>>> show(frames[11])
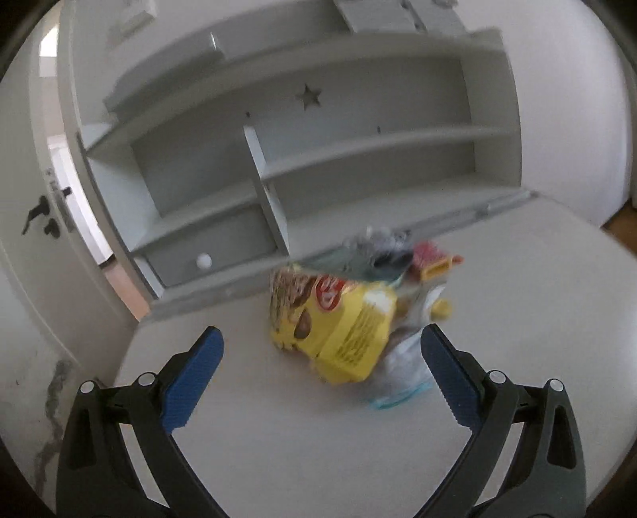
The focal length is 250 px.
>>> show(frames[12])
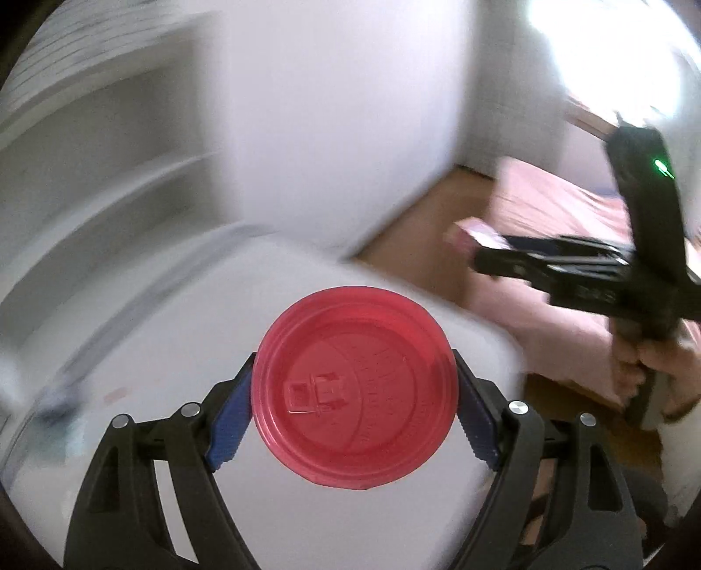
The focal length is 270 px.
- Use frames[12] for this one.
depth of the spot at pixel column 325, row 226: 1.003 meters
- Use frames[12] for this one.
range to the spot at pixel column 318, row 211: 0.921 meters
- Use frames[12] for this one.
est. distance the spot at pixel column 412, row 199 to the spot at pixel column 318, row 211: 1.021 meters
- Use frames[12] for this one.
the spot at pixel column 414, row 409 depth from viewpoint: 0.092 meters
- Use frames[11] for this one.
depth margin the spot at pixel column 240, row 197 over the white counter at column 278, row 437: 0.184 meters
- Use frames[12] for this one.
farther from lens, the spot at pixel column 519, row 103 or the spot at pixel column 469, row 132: the spot at pixel column 469, row 132
